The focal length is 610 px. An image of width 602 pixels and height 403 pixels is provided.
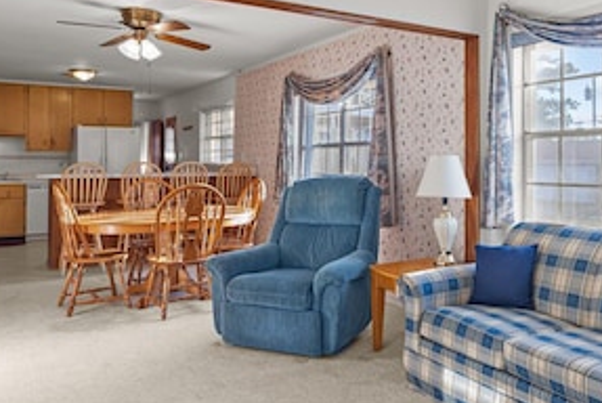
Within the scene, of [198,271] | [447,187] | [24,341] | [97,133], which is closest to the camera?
[447,187]

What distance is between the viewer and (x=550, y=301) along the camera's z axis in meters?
2.94

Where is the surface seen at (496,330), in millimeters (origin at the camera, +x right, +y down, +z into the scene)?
(867, 564, 2634)

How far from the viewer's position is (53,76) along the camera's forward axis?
9.18m

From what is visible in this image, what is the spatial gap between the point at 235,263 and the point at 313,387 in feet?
3.61

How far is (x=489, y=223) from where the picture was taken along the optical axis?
385 cm

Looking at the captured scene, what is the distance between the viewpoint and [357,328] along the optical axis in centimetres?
388

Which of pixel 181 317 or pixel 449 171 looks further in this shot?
pixel 181 317

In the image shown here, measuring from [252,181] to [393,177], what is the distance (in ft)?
4.50

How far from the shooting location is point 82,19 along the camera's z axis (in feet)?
18.8

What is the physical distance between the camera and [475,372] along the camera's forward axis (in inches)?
107

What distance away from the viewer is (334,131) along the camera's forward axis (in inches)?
241

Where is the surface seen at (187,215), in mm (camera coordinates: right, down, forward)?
(-869, 92, 4983)

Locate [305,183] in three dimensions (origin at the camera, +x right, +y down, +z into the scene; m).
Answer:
(0.05, -0.14, 4.47)

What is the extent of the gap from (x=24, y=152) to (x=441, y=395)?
28.5 ft

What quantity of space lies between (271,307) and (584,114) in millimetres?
2214

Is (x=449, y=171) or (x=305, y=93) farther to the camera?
(x=305, y=93)

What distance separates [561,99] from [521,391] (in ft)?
6.38

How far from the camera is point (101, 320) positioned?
483 centimetres

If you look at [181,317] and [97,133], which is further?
[97,133]

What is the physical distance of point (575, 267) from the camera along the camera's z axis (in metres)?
2.88

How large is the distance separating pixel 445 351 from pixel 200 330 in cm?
207

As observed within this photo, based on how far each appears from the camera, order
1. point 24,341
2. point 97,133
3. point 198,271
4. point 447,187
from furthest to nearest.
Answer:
point 97,133 → point 198,271 → point 24,341 → point 447,187
